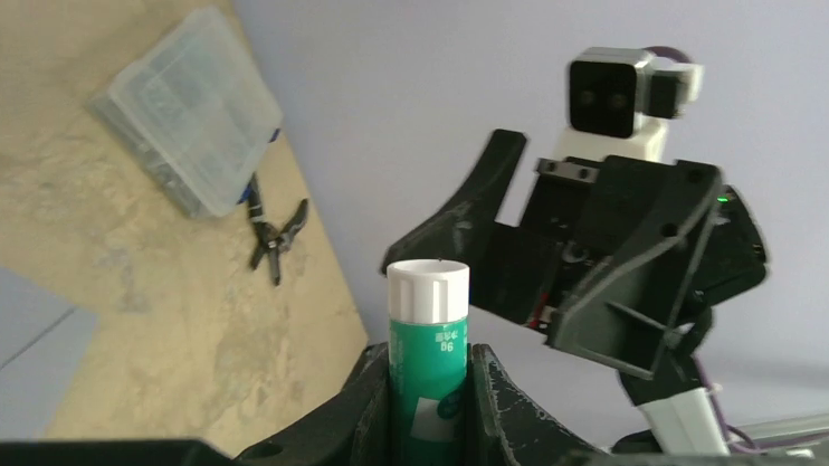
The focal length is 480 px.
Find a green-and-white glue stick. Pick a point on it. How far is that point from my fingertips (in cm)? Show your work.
Where the fingertips would meet: pixel (439, 351), depth ~ 14.8 cm
Green-and-white glue stick: pixel (427, 282), depth ~ 10.6 cm
Ahead = object depth - fingertip depth = 10.6 - 14.8 = -4.2 cm
Right of the fingertips ~ 0.0 cm
Down from the fingertips ~ -2.2 cm
Total distance = sqrt(ahead**2 + right**2 + down**2) = sqrt((-4.2)**2 + 0.0**2 + (-2.2)**2) = 4.7 cm
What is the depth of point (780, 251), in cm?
68.6
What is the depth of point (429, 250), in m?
0.237
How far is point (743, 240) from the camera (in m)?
0.290
